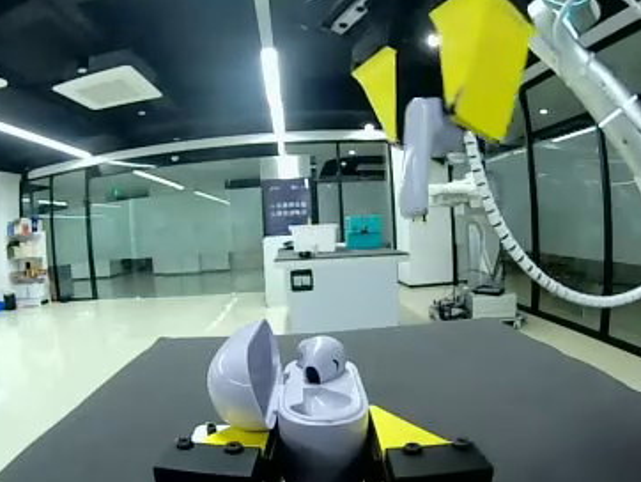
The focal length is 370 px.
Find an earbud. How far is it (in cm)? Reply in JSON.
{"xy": [319, 353], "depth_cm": 11.1}
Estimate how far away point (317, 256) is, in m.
2.682
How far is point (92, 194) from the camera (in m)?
4.553
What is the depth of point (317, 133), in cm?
466.0
